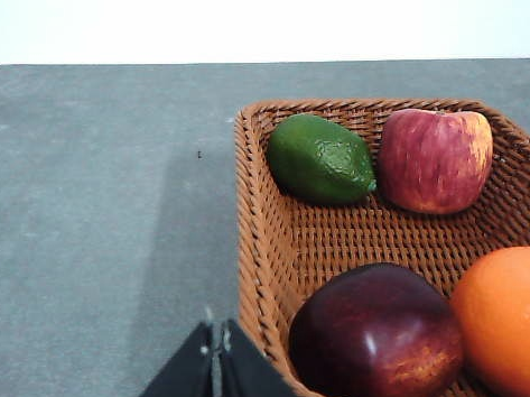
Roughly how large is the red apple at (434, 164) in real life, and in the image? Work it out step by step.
Actual span ≈ 6.5 cm
Edge pixels: (432, 213), (437, 111)
Apparent span = √((437 − 432)² + (213 − 111)²) = 102 px
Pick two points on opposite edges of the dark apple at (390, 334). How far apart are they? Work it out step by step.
Actual span ≈ 6.7 cm
Edge pixels: (289, 334), (459, 334)
Apparent span = 459 − 289 = 170 px
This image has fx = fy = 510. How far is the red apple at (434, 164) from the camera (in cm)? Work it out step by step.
Depth = focal length × actual span / apparent span = 510 × 6.5 / 102 = 32.5 cm
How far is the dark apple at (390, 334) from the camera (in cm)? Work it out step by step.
Depth = focal length × actual span / apparent span = 510 × 6.7 / 170 = 20.1 cm
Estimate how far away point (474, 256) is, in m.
0.319
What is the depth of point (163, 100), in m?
0.593
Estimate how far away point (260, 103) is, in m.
0.400
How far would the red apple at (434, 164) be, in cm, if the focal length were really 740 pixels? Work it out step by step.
Depth = focal length × actual span / apparent span = 740 × 6.5 / 102 = 47.2 cm
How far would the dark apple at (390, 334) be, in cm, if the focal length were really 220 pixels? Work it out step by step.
Depth = focal length × actual span / apparent span = 220 × 6.7 / 170 = 8.7 cm
